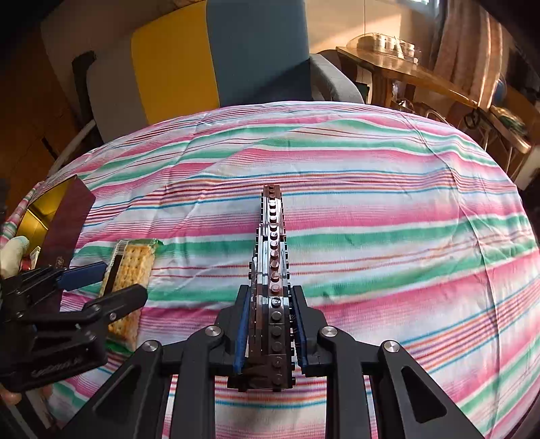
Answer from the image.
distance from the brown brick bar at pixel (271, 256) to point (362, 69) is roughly one hundred sixteen centimetres
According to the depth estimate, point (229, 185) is twenty-one centimetres from the camera.
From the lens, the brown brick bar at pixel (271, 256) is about thirteen centimetres away.
